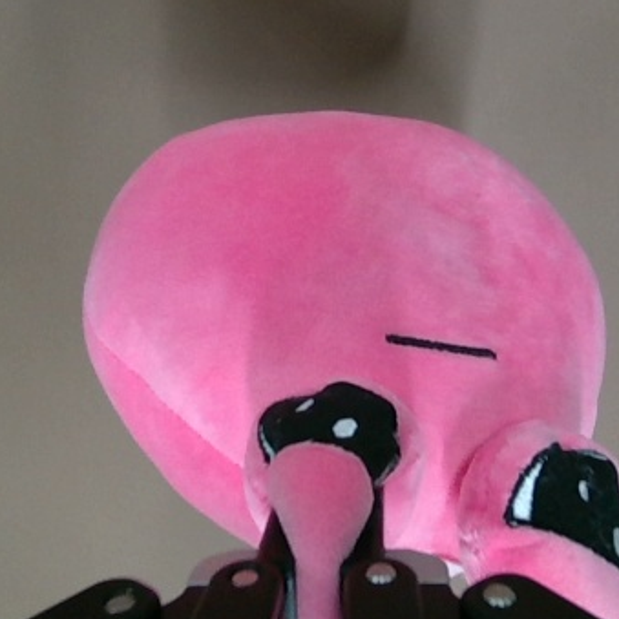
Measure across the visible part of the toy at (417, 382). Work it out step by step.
True size ≈ 14.8 cm
Opposite edges: (127, 428), (602, 354)
Size in pixels = √((602 − 127)² + (428 − 354)²) = 481 px
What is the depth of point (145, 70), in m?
0.51
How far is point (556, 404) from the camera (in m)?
0.19
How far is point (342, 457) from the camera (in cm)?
15.2
